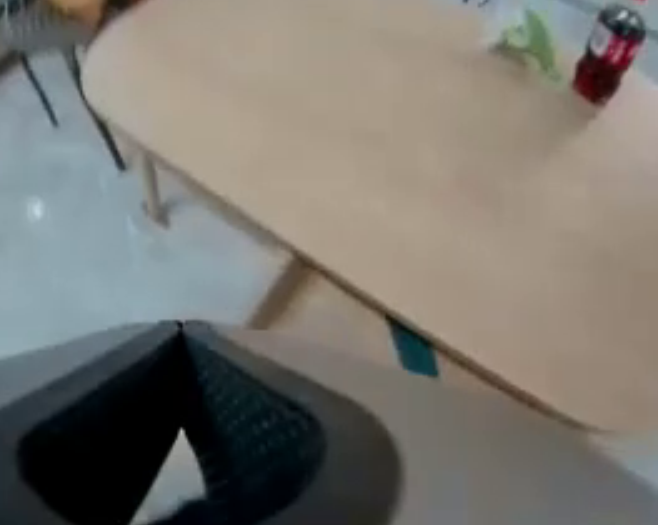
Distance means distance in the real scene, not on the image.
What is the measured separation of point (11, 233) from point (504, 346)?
1114 millimetres

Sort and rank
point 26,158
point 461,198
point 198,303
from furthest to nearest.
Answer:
point 26,158
point 198,303
point 461,198

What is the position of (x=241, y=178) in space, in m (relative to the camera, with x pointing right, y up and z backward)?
(-0.092, 0.089, -0.397)

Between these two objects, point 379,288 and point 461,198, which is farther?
point 461,198

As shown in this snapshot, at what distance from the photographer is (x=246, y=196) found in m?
0.389

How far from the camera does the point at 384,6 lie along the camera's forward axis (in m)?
0.538

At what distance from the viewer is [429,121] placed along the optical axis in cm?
44.1

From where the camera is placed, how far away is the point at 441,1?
0.550m

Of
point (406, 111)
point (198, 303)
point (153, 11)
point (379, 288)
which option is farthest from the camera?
point (198, 303)

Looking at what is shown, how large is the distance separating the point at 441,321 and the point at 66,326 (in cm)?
79.1

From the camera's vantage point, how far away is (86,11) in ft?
2.085

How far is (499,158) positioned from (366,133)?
15.1 centimetres

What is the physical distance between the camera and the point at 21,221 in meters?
0.827

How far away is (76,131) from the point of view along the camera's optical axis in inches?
38.15

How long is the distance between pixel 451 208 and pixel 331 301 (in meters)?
0.173

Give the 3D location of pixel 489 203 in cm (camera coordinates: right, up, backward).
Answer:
(16.5, 5.3, -40.2)

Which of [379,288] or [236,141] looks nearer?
[379,288]

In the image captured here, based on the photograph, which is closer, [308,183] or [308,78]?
[308,183]

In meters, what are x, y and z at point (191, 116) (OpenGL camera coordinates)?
(-0.167, 0.181, -0.427)

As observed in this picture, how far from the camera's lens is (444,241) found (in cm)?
38.3

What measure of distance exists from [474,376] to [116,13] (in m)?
0.905

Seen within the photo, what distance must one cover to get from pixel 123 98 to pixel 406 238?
410 mm

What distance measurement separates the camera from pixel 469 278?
37.1cm
